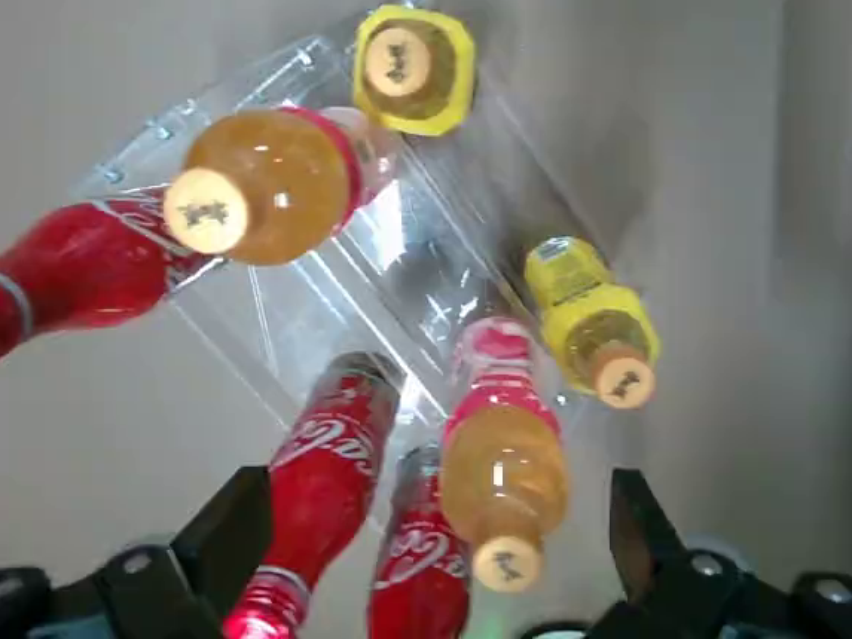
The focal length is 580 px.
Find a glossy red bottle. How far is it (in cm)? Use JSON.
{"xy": [94, 266], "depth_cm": 20.3}
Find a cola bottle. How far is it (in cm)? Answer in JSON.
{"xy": [326, 467], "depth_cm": 25.3}
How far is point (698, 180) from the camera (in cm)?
47.6
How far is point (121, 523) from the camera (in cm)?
58.1
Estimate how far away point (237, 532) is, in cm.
12.1
